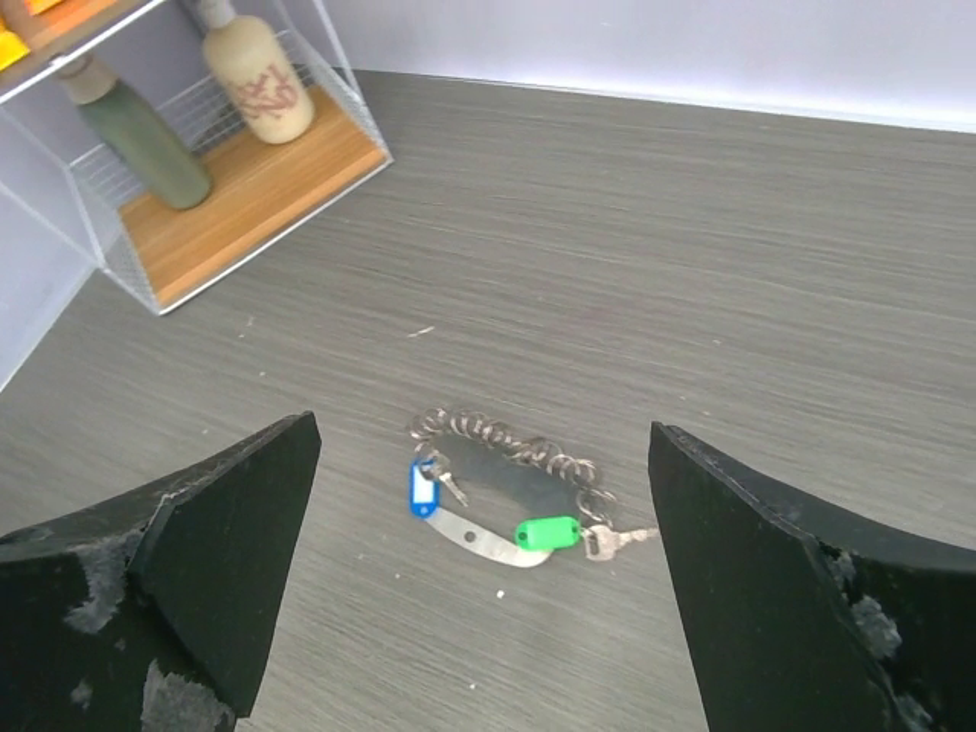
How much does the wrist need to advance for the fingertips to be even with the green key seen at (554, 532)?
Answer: 100mm
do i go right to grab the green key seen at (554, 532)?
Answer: yes
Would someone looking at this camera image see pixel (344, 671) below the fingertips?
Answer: yes
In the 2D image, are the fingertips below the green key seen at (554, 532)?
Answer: no
